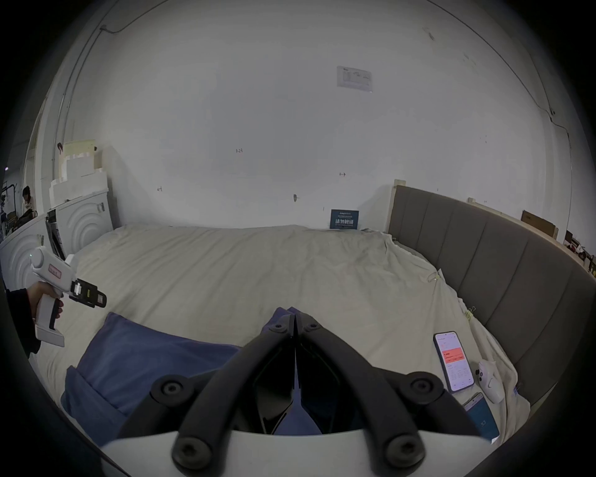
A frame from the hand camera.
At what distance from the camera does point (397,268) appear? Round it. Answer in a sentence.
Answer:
The distance between the lens and point (397,268) is 58 cm.
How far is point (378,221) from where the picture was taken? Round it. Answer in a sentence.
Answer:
The distance between the lens and point (378,221) is 107 cm.
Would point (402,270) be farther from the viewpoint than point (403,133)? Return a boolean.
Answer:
false
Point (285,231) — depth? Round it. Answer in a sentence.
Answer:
Looking through the camera, point (285,231) is about 97 cm away.
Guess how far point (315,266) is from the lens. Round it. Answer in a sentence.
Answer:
In camera coordinates, point (315,266) has a depth of 62 cm.
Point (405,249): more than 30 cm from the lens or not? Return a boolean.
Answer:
true
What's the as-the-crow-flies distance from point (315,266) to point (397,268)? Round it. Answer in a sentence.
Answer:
The straight-line distance between point (315,266) and point (397,268) is 31 cm.
